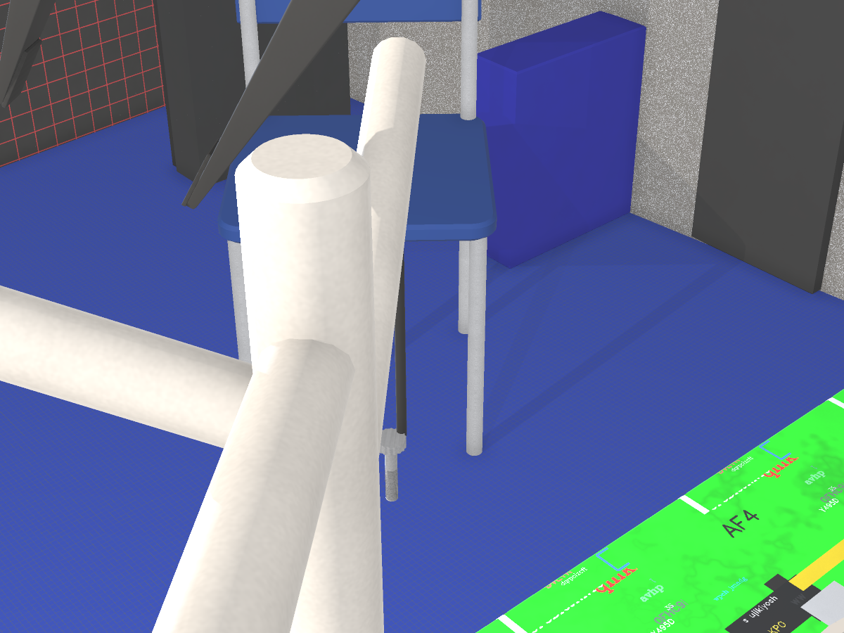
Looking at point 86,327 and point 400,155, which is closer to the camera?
point 86,327

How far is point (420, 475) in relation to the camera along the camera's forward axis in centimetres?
230.7

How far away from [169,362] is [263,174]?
31 mm

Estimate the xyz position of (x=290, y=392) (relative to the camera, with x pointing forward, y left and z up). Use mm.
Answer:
(147, 14, -8)

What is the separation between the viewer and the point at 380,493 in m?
2.270

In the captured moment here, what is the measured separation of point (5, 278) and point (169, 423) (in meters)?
2.821

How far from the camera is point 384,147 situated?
9.58 inches

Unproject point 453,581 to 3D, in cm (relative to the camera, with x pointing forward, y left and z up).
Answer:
(209.4, -4.8, -41.0)

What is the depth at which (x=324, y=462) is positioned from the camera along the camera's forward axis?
0.142 m

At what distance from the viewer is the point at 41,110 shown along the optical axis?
3.316 meters

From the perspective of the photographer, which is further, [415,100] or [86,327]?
[415,100]

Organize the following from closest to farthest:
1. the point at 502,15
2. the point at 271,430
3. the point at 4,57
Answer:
the point at 271,430 → the point at 4,57 → the point at 502,15

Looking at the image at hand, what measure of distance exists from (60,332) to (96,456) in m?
2.264

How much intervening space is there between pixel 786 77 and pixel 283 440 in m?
2.640

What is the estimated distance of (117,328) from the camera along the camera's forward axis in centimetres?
17.0

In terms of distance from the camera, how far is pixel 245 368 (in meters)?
0.172

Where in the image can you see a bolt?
[390, 451]

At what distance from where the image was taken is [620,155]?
2.965 meters
